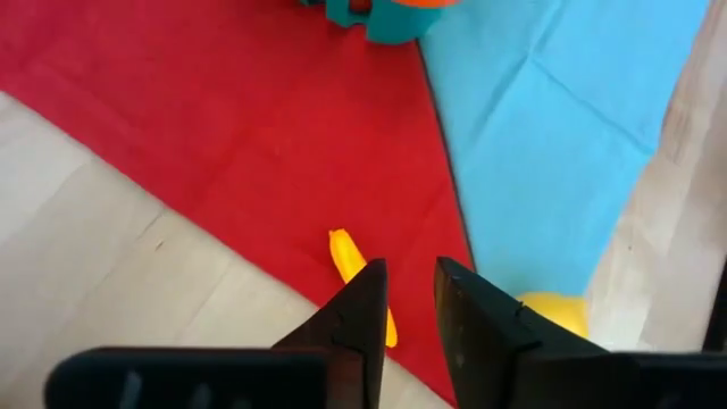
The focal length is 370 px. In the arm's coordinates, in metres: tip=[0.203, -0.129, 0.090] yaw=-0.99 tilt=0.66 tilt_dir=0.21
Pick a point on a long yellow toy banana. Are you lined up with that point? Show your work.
Long yellow toy banana: at (349, 261)
Going straight down, the gripper lands at: (337, 288)
Error right in the picture ≈ 0.003 m
Error up in the picture ≈ 0.014 m
Picture right, in the arm's axes = (cos(yaw), sin(yaw)) = (cos(-0.99), sin(-0.99)) = (0.549, -0.836)
Picture up, in the arm's axes = (-sin(yaw), cos(yaw)) = (0.836, 0.549)
Move = error right × picture right + error up × picture up = 0.003 × (0.549, -0.836) + 0.014 × (0.836, 0.549) = (0.013, 0.005) m
Goal = tip + move = (0.203, -0.129) + (0.013, 0.005) = (0.216, -0.124) m
Length of the move = √(0.013² + 0.005²) = 0.014 m
Lined up (within 0.02 m)? 0.014 < 0.02, so yes
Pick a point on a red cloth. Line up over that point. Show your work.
Red cloth: at (261, 115)
Going straight down, the gripper lands at: (337, 288)
Error right in the picture ≈ -0.048 m
Error up in the picture ≈ 0.097 m
Picture right, in the arm's axes = (cos(yaw), sin(yaw)) = (cos(-0.99), sin(-0.99)) = (0.549, -0.836)
Picture up, in the arm's axes = (-sin(yaw), cos(yaw)) = (0.836, 0.549)
Move = error right × picture right + error up × picture up = -0.048 × (0.549, -0.836) + 0.097 × (0.836, 0.549) = (0.055, 0.093) m
Goal = tip + move = (0.203, -0.129) + (0.055, 0.093) = (0.258, -0.036) m
Length of the move = √(0.055² + 0.093²) = 0.108 m
Lined up to begin with (within 0.02 m)? 0.108 ≥ 0.02, so no
